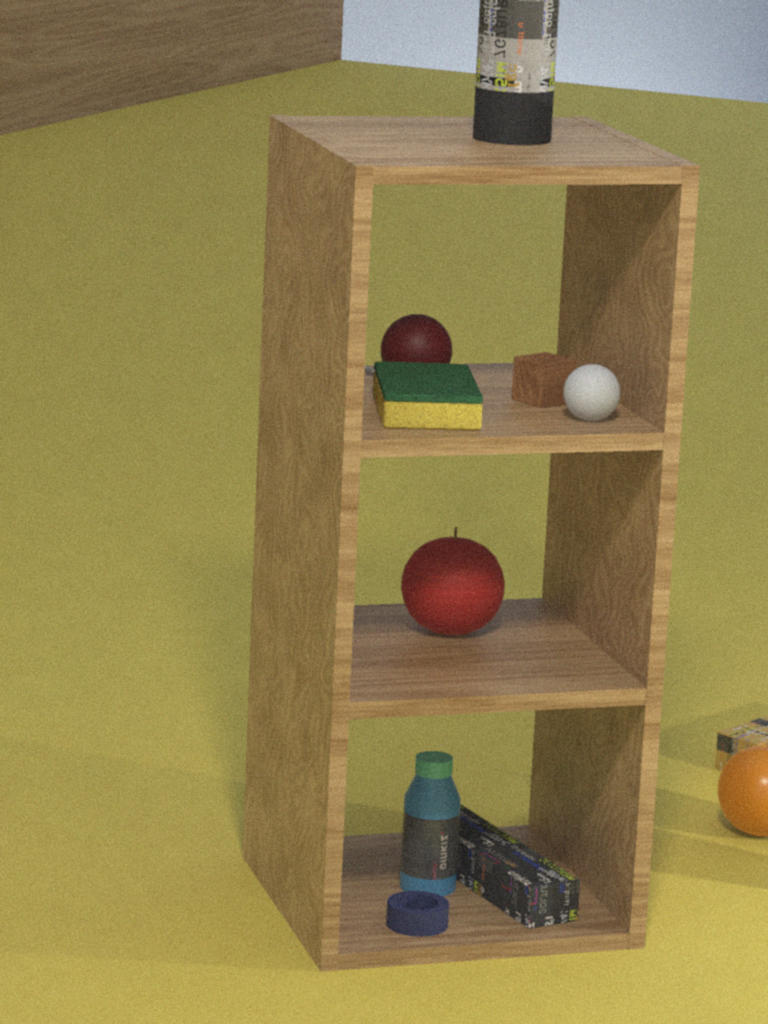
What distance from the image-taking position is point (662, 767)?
9.822 ft

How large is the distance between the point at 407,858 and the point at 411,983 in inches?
6.25

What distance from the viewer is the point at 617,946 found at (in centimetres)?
256.6

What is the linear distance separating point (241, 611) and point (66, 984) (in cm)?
99.4

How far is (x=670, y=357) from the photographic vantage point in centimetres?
244.8

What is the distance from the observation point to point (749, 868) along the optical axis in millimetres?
2754

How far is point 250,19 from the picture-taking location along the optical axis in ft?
24.450

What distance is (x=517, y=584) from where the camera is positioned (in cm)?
355.7

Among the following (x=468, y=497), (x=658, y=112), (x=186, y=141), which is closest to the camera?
(x=468, y=497)

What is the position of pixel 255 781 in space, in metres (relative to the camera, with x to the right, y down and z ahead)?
(-0.105, 0.220, 2.676)

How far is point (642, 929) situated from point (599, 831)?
3.78 inches

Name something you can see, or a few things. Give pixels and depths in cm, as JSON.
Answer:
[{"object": "block", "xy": [541, 378], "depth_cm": 251.9}, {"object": "ball", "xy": [591, 392], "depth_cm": 246.5}]

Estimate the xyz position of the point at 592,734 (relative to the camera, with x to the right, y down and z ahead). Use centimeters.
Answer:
(16.7, 17.8, 263.4)

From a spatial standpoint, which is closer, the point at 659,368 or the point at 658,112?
the point at 659,368

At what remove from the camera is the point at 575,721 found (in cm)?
267.2

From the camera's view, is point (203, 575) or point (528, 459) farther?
point (528, 459)

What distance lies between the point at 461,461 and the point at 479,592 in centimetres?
149.7

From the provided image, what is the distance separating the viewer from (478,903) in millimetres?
2613
